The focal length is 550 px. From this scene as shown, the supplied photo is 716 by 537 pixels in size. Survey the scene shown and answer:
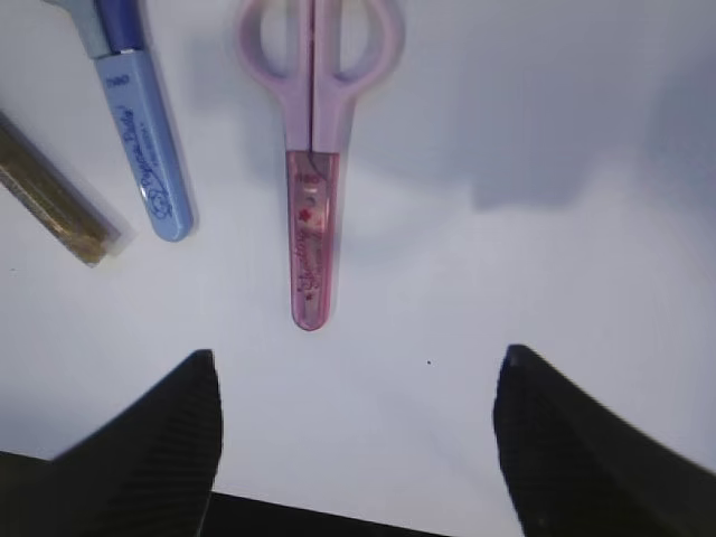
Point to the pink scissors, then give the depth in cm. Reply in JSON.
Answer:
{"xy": [317, 167], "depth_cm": 18.9}

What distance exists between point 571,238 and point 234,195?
0.395 feet

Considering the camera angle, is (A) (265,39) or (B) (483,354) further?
(B) (483,354)

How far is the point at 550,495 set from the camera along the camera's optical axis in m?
0.092

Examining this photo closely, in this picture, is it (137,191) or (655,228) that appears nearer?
(655,228)

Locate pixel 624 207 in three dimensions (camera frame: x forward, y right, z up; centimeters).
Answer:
(18.0, 8.6, 1.3)

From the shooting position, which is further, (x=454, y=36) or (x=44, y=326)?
(x=44, y=326)

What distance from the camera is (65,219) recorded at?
0.681 ft

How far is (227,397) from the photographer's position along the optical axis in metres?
0.234

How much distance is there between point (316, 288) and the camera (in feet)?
0.664

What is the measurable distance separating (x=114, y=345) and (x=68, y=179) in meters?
0.072

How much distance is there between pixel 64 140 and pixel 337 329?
0.414 ft

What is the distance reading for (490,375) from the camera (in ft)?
0.682

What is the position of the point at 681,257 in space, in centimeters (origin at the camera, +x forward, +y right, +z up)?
(18.2, 10.5, -0.3)

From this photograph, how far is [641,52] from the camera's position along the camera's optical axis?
16.6 centimetres

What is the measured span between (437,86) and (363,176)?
0.039 m

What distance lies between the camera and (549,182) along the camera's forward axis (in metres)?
0.182

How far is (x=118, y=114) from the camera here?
194 millimetres
